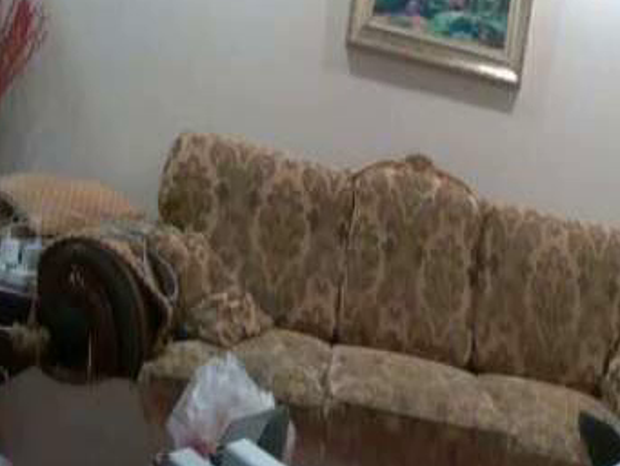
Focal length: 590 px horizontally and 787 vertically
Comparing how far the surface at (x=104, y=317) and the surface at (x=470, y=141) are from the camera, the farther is the surface at (x=470, y=141).
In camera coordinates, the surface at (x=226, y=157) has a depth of 7.7 ft.
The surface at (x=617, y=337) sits 7.2 ft from the camera.
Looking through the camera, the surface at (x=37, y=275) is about 5.9 ft away.
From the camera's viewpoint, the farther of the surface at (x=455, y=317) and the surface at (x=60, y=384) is the surface at (x=455, y=317).
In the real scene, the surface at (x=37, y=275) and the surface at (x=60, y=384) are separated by 1.9 ft, point to point.
